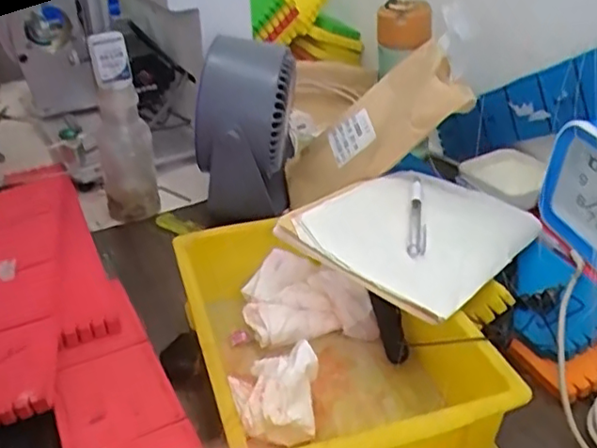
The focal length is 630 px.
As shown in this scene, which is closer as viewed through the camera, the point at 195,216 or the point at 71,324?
the point at 71,324

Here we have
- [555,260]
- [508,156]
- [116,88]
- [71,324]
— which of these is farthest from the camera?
[508,156]

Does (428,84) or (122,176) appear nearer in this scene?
(428,84)

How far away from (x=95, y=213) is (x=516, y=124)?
46.1 cm

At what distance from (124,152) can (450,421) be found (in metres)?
0.42

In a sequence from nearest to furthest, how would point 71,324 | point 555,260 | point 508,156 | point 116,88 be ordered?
point 71,324 < point 555,260 < point 116,88 < point 508,156

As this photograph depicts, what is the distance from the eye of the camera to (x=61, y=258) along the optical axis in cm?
56.1

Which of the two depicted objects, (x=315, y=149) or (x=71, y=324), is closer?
(x=71, y=324)

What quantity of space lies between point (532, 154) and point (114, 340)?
46.0cm

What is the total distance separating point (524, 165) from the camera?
0.67 m

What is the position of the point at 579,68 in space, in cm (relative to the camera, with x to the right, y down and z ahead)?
(25.6, -14.2, 58.4)

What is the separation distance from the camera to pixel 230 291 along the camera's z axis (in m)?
0.56

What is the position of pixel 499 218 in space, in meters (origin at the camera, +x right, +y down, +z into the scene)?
(0.169, -0.004, 0.536)

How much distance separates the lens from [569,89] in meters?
0.59

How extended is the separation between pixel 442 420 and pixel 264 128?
341 millimetres

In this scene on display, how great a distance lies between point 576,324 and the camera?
1.575 ft

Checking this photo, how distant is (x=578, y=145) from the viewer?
57.0cm

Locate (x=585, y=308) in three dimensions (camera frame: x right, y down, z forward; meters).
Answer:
(0.218, 0.064, 0.487)

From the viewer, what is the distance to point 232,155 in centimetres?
62.9

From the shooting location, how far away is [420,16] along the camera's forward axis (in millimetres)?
686

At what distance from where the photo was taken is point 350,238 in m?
0.49

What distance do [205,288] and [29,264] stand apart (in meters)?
0.16

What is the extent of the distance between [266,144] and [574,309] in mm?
308
